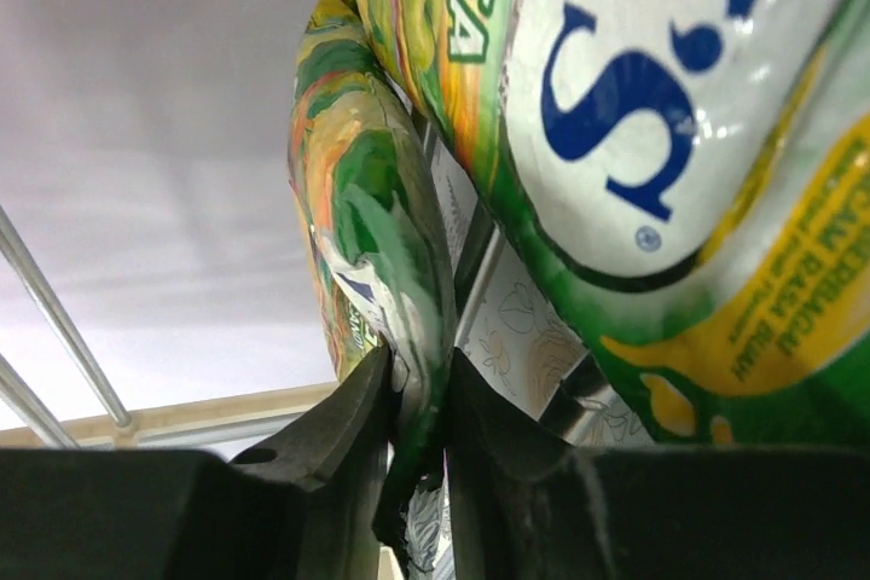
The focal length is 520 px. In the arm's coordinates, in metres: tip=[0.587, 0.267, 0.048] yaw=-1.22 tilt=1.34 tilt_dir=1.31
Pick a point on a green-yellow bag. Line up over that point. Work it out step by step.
Green-yellow bag: at (367, 218)
Going straight down, the gripper lands at: (539, 345)
Error right in the picture ≈ 0.033 m (measured parallel to the ground, though from here the point appears left of the landing spot)
Error up in the picture ≈ 0.046 m
Picture right, in the arm's axes = (cos(yaw), sin(yaw)) = (cos(-1.22), sin(-1.22)) = (0.344, -0.939)
Picture up, in the arm's axes = (-sin(yaw), cos(yaw)) = (0.939, 0.344)
Move = error right * picture right + error up * picture up = 0.033 * (0.344, -0.939) + 0.046 * (0.939, 0.344) = (0.055, -0.015) m
New position = tip + move = (0.587, 0.267) + (0.055, -0.015) = (0.642, 0.252) m
Length of the move = sqrt(0.055^2 + (-0.015)^2) = 0.057 m
Lined up before the move (within 0.02 m)? 0.057 >= 0.02, so no
